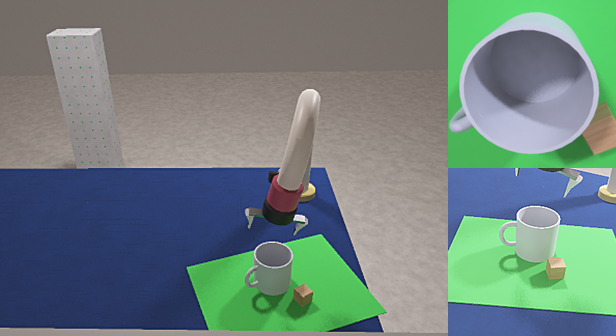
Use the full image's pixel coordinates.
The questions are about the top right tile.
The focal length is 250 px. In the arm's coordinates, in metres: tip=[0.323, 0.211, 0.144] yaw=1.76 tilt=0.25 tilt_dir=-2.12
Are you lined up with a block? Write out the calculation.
Block: pixel (602, 130)
Spot straight below the gripper: (527, 54)
Gap right in the picture ≈ 0.070 m
Gap up in the picture ≈ -0.058 m
Picture right, in the arm's axes = (cos(yaw), sin(yaw)) = (cos(1.76), sin(1.76)) = (-0.188, 0.982)
Picture up, in the arm's axes = (-sin(yaw), cos(yaw)) = (-0.982, -0.188)
Move = gap right × picture right + gap up × picture up = 0.070 × (-0.188, 0.982) + (-0.058) × (-0.982, -0.188) = (0.044, 0.080) m
Target = tip + move = (0.323, 0.211) + (0.044, 0.080) = (0.367, 0.291) m
Distance to move = √(0.044² + 0.080²) = 0.091 m
Lined up (within 0.02 m)? 0.091 ≥ 0.02, so no
